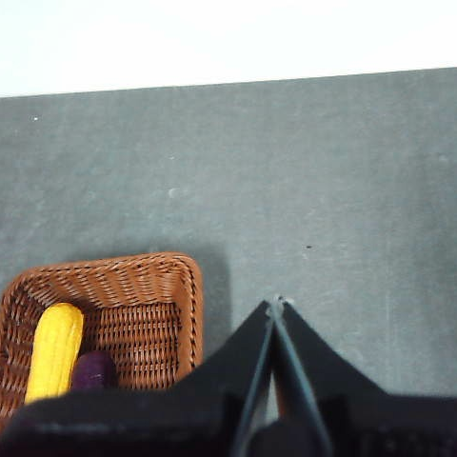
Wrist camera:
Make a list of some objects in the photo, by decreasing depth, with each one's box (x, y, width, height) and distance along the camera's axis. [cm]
1. yellow corn cob: [25, 303, 59, 101]; 40.9 cm
2. purple eggplant: [71, 350, 46, 40]; 39.0 cm

